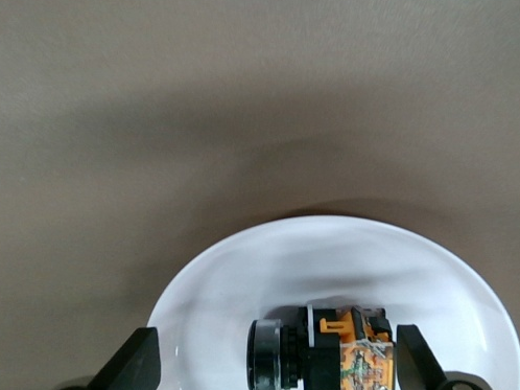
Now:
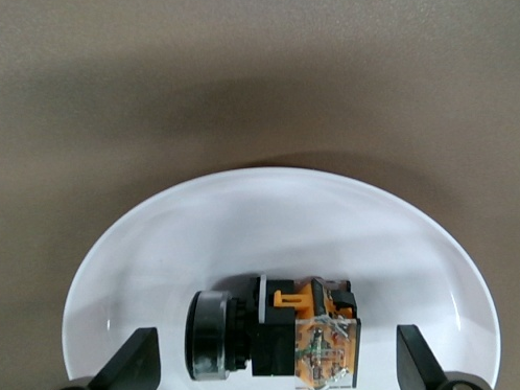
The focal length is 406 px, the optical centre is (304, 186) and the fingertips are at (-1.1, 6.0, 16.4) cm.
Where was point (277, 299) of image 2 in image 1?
[323, 326]
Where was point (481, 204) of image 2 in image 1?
[498, 238]
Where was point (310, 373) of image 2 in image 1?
out of view
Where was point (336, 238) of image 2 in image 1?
[372, 271]
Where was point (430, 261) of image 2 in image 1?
[455, 289]
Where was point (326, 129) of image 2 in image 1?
[358, 179]
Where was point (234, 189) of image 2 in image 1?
[281, 233]
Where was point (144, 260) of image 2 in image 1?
[206, 295]
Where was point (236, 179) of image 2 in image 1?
[283, 225]
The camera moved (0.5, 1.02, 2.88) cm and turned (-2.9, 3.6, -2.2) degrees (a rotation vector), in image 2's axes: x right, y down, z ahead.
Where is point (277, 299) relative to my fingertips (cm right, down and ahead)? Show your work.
Same point in image 1: (323, 326)
Lens distortion: small
Corrected for the turn = (323, 326) rotated by (2.9, -3.6, 2.2) degrees = (292, 303)
Disparity in x = 292 - 277 = 15 px
Pixels from centre = 292 - 304 = -12 px
Depth = (focal length × move right - pixels from centre × move ahead) / disparity = (406 × 0.5 - (-12) × 2.88) / 15 = (203 - (-34.56)) / 15 = 237.56 / 15 = 15.8 cm
Right of the camera = (x - centre x) × depth / focal length = (277 - 304) × 15.8 / 406 = -1.1 cm
Down from the camera = (y - centre y) × depth / focal length = (299 - 186) × 15.8 / 406 = 4.4 cm
Offset = (right, down, depth) - fingertips = (-1.1, 4.4, 15.8) - (-1.1, 6.0, 16.4) = (0.0, -1.6, -0.6) cm
Between the fingers? maybe
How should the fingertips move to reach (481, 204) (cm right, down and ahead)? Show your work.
Same point in image 1: (498, 238)
Lens distortion: small
Corrected for the turn = (498, 238) rotated by (2.9, -3.6, 2.2) degrees = (465, 223)
Disparity in y = 223 - 204 = 19 px
Pixels from centre = 223 - 186 = 37 px
Depth = (focal length × move down - pixels from centre × move ahead) / disparity = (406 × 1.02 - 37 × 2.88) / 19 = (414.12 - 106.56) / 19 = 307.56 / 19 = 16.2 cm
Right of the camera = (x - centre x) × depth / focal length = (481 - 304) × 16.2 / 406 = 7.1 cm
Down from the camera = (y - centre y) × depth / focal length = (204 - 186) × 16.2 / 406 = 0.7 cm
Offset = (right, down, depth) - fingertips = (7.1, 0.7, 16.2) - (-1.1, 6.0, 16.4) = (8.2, -5.3, -0.2) cm
Between the fingers? no
